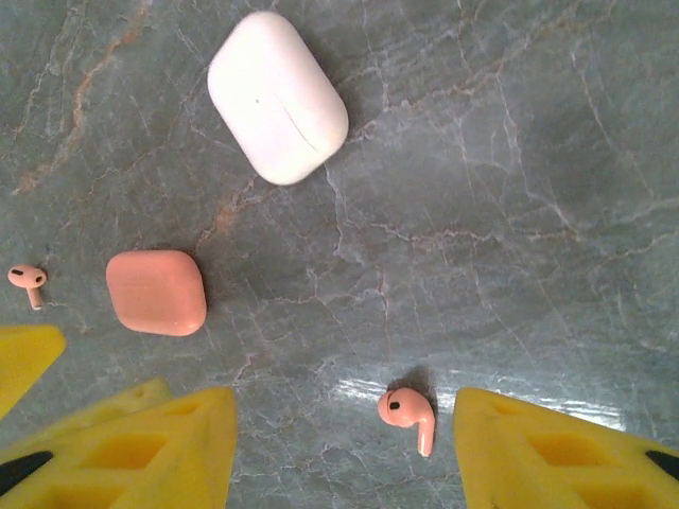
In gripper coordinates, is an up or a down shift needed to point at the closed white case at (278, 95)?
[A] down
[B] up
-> B
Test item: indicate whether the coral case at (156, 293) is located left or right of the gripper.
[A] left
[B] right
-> A
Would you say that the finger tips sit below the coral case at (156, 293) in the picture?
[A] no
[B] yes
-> B
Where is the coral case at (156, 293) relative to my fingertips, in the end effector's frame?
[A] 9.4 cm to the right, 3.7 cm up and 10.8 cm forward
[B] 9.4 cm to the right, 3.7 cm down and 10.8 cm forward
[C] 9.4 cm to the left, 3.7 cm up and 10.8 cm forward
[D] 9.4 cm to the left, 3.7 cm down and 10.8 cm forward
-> D
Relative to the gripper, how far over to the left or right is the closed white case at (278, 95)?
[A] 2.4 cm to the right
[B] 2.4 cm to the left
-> B
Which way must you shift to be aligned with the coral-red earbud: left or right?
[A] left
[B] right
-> B
